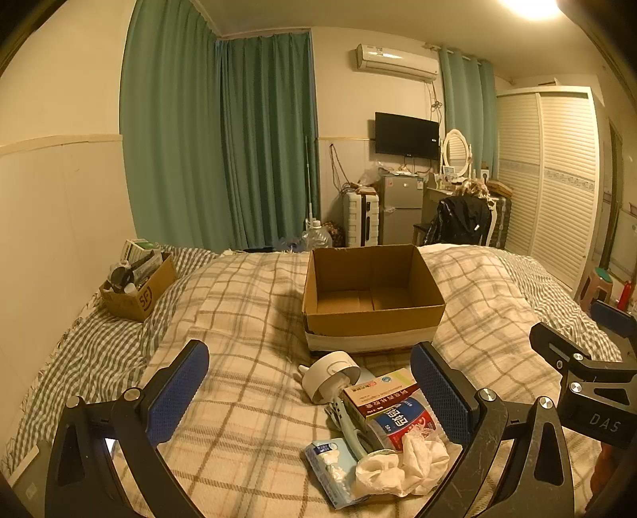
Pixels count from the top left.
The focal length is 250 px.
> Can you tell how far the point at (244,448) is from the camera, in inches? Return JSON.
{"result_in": 7.3}
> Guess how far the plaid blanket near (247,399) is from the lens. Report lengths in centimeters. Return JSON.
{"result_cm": 25.7}
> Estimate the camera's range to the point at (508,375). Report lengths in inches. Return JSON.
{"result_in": 8.4}
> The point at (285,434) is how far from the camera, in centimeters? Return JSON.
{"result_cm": 21.4}
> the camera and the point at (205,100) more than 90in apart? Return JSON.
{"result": false}
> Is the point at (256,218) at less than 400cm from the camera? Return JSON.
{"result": true}
